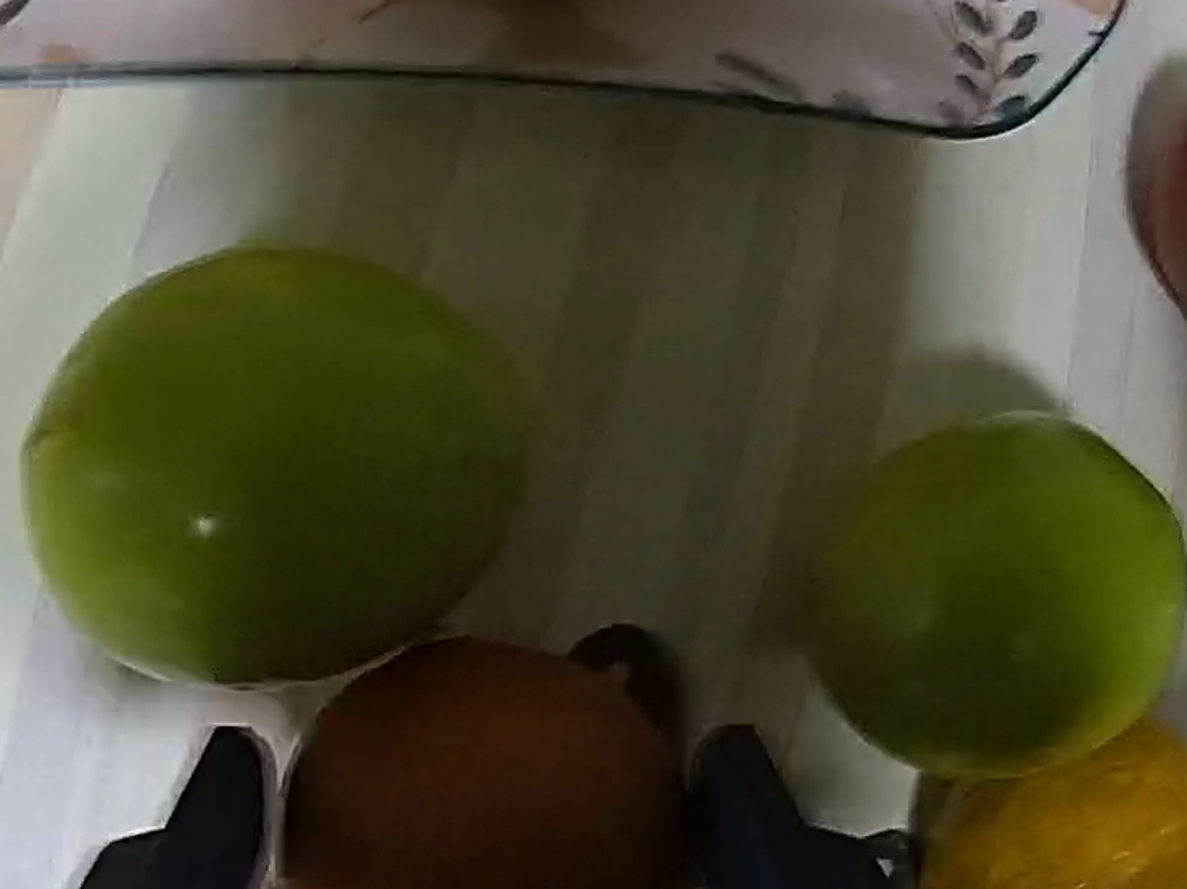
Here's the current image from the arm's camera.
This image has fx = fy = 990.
Query: Can I get the width of the apple seen at column 277, row 450, in cm? Round it.
Result: About 6 cm across.
Query: At what distance from the camera does the apple seen at column 277, row 450 appear, in cm? Round it.
Result: Close to 10 cm.
